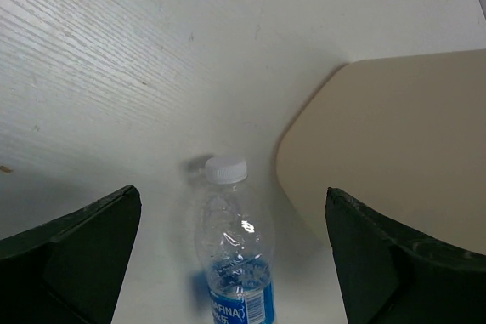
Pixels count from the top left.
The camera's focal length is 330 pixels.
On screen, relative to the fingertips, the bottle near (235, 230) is lower.
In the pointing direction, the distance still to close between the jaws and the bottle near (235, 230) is 4 cm.
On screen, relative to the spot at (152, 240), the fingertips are higher.
